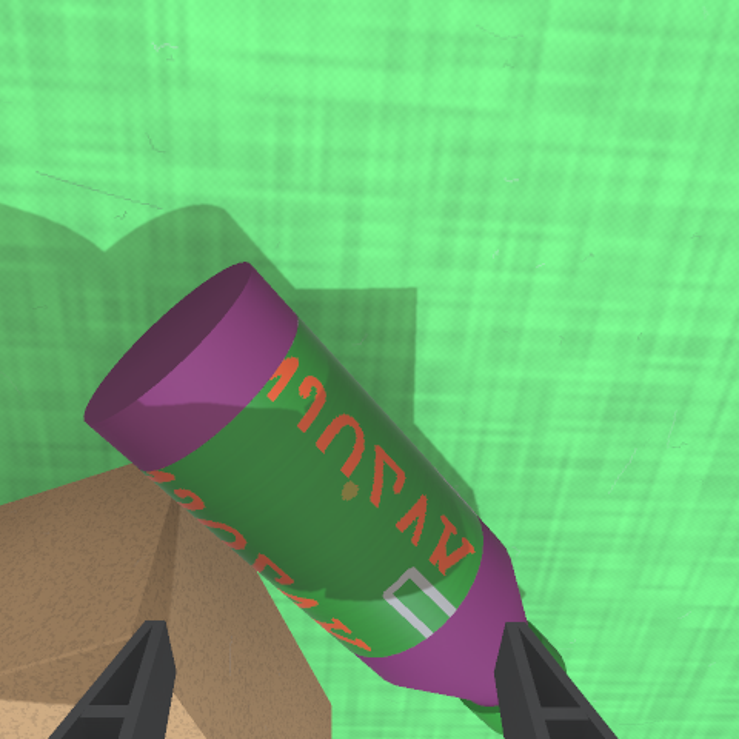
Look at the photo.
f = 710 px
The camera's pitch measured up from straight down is 29 deg.
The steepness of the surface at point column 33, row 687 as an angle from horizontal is 0 deg.
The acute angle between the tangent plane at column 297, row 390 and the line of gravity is 37 deg.
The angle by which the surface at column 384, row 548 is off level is 26 deg.
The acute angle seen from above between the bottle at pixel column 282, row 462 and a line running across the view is 53 deg.
